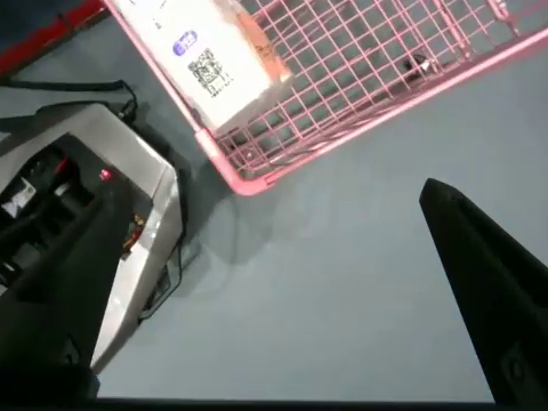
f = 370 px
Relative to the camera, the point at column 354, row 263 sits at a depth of 109.4 cm.
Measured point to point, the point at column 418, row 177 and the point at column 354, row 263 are 29.6 cm apart.
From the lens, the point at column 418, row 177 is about 105.7 cm away.
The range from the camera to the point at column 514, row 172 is 106.6 cm.
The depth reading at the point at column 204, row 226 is 106.8 cm.
